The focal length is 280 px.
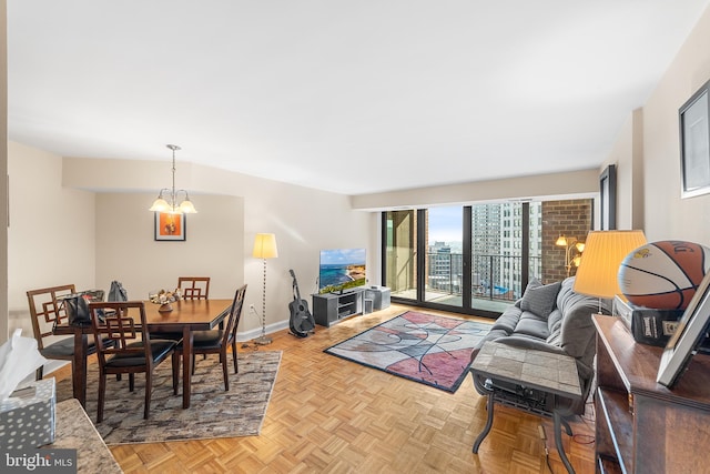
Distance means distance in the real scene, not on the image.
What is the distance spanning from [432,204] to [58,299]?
4899mm

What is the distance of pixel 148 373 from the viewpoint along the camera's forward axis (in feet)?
7.12

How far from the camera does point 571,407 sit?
1.71m

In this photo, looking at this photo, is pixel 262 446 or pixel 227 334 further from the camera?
pixel 227 334

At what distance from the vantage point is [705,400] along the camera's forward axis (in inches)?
25.1

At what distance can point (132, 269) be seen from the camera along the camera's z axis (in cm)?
368

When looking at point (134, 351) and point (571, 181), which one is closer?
point (134, 351)

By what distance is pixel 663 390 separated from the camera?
0.67 metres

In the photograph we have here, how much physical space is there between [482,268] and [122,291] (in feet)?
17.5

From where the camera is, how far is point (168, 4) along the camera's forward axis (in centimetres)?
108

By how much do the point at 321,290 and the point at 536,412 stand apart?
11.5 feet

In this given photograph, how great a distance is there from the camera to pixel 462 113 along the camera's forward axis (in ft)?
6.68

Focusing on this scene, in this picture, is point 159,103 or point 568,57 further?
point 159,103

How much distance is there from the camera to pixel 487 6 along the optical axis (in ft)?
3.52

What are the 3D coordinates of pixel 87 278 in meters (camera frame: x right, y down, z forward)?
(-3.32, 0.51, 3.49)

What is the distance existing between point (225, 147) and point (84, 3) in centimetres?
173

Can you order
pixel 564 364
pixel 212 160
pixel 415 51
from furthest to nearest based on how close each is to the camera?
pixel 212 160 > pixel 564 364 > pixel 415 51

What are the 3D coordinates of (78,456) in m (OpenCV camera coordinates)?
(-0.75, 0.59, 0.76)

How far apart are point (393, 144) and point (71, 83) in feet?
7.61

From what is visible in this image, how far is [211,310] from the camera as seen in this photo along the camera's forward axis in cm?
273

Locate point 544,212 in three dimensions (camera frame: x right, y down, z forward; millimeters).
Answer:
(3062, -395, 4559)

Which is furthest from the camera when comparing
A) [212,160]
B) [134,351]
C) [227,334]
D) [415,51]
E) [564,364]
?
[212,160]

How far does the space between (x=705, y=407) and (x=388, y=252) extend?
5.87m
